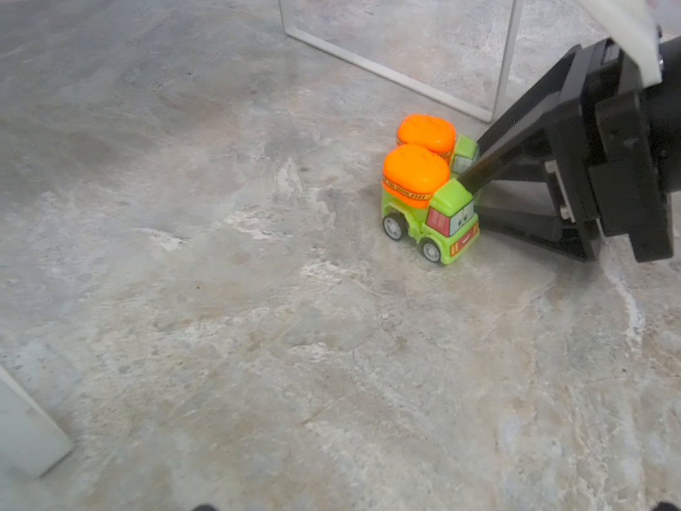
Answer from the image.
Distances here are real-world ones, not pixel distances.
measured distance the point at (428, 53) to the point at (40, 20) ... 30.2 centimetres.
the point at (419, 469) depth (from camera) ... 14.2 centimetres.
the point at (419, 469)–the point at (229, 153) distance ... 20.0 centimetres.
